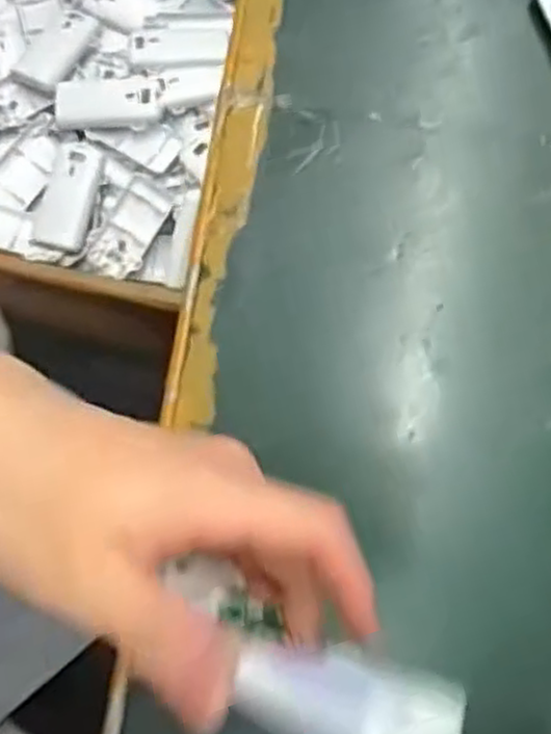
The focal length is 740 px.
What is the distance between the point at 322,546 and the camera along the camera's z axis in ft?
0.793

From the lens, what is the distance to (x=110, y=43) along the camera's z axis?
0.682 m

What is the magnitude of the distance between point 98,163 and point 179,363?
0.344 m

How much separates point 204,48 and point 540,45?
1.185 ft

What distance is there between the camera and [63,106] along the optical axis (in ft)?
2.182

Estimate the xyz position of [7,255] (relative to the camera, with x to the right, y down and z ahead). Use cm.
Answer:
(-22.4, -9.8, 64.8)

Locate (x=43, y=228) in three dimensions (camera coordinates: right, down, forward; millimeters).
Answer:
(-205, -127, 675)

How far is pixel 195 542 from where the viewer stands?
241mm

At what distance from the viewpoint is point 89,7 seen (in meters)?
0.688

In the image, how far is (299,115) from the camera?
1.329 ft

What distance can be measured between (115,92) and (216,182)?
12.00 inches

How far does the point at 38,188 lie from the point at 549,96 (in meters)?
0.462

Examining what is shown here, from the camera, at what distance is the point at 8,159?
0.676 meters

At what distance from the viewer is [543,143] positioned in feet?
1.271

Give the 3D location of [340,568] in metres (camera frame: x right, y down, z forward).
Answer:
(0.021, 0.062, 0.241)

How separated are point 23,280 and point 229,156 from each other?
29.6 cm

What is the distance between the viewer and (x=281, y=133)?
404 mm

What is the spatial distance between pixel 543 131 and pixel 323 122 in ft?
0.406
